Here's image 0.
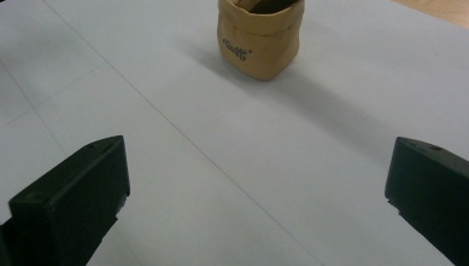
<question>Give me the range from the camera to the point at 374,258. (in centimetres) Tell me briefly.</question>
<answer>About 18.1 cm.</answer>
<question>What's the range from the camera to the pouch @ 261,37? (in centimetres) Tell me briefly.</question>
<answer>I'd estimate 22.3 cm.</answer>
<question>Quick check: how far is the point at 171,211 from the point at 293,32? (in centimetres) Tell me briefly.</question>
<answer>They're about 18.6 cm apart.</answer>
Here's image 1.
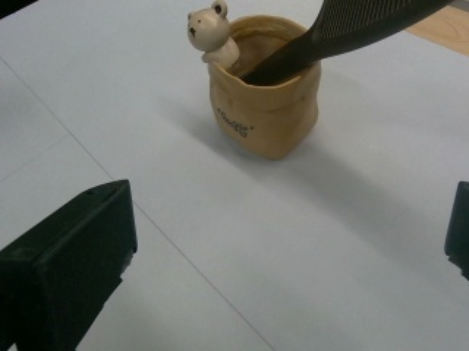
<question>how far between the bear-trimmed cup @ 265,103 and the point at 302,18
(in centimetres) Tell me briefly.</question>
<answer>They're about 20.3 cm apart.</answer>
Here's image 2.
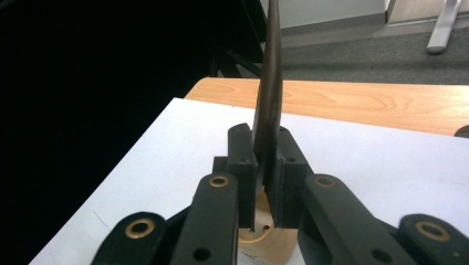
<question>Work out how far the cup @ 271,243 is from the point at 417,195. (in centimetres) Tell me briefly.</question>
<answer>Straight line: 15.5 cm.</answer>
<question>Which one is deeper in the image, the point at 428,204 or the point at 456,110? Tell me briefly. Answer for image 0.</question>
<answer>Farther: the point at 456,110</answer>
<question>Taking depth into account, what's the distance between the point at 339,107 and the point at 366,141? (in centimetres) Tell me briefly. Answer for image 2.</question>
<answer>It comes to 9.4 cm.</answer>
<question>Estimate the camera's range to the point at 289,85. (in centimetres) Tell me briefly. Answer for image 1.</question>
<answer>About 18.5 cm.</answer>
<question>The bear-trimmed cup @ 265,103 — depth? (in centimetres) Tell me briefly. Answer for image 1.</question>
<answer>Maybe 19.4 cm.</answer>
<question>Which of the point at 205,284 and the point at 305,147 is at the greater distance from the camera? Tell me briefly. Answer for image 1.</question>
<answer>It's the point at 305,147.</answer>
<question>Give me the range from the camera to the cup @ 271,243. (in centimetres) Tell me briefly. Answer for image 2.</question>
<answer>The camera is 21.1 cm from the cup @ 271,243.</answer>
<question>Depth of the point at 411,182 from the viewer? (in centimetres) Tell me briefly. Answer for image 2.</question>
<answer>The point at 411,182 sits about 24.5 cm away.</answer>
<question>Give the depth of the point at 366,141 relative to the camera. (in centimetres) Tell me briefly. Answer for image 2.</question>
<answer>The camera is 29.6 cm from the point at 366,141.</answer>
